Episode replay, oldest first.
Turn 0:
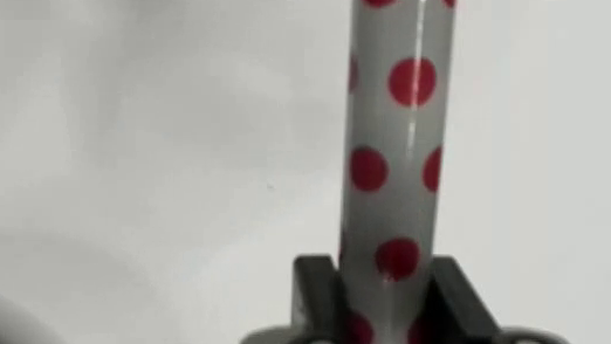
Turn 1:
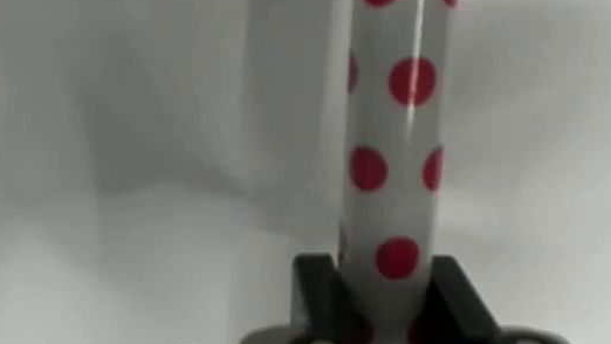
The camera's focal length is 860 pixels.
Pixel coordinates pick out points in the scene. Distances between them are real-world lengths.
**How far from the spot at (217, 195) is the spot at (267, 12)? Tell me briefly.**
About 44 millimeters apart.

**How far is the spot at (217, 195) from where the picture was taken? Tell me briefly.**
I'd say 200 millimeters.

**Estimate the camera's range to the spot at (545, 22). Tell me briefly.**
It's roughly 193 millimeters from the lens.

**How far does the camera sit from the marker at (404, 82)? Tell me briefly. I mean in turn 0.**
It's roughly 144 millimeters from the lens.

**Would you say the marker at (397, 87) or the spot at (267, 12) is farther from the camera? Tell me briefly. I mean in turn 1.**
The more distant is the spot at (267, 12).

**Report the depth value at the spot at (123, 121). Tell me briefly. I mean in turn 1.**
Depth: 189 millimeters.

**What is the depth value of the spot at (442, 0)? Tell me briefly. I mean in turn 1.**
It's roughly 142 millimeters from the lens.

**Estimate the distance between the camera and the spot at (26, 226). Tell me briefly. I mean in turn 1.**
About 197 millimeters from the camera.

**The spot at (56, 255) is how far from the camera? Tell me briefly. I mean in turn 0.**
352 millimeters from the camera.

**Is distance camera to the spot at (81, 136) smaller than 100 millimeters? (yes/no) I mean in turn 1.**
No

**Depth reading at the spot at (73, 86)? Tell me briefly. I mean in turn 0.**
Depth: 313 millimeters.

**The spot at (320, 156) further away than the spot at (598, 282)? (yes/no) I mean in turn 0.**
No

